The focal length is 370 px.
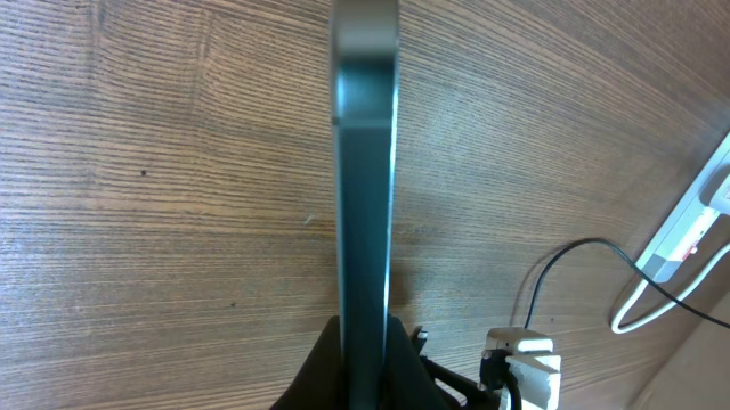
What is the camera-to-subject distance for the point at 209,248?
0.197 meters

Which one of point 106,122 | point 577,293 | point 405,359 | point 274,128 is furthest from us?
point 577,293

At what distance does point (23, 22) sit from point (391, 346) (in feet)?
0.534

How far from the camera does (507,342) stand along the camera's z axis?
23.3 cm

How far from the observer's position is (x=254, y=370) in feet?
0.833

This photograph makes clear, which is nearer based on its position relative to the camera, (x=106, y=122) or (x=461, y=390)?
(x=106, y=122)

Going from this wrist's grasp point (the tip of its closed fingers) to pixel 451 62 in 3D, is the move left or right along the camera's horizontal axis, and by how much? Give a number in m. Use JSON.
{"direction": "right", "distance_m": 0.048}

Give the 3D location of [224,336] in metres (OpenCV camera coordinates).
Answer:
(-0.088, 0.081, 0.229)

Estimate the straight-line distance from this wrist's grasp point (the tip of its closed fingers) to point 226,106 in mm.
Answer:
123

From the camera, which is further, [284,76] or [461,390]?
[461,390]

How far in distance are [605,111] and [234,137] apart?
10.67 inches

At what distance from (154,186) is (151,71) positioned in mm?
51

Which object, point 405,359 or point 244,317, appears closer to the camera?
point 405,359

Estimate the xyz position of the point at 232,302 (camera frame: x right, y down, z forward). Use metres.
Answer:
(-0.079, 0.057, 0.219)

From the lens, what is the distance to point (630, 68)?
271 millimetres

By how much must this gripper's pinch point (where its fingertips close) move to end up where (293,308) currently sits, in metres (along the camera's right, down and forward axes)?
(-0.046, 0.033, 0.147)

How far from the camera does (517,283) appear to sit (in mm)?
346

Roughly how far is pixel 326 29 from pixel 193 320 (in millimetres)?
175

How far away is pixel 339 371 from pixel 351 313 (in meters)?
0.014

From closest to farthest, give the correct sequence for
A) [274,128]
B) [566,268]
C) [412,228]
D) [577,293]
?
[274,128] → [412,228] → [566,268] → [577,293]

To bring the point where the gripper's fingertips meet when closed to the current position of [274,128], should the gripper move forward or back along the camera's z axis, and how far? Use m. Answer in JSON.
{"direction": "forward", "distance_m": 0.086}

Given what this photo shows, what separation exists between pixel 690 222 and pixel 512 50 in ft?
1.115

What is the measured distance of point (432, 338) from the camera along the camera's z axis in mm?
329

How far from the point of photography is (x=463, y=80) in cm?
21.4

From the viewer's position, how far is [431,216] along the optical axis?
25.6cm

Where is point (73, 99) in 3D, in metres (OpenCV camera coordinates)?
(-0.114, -0.042, 0.142)

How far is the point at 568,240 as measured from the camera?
0.349 m
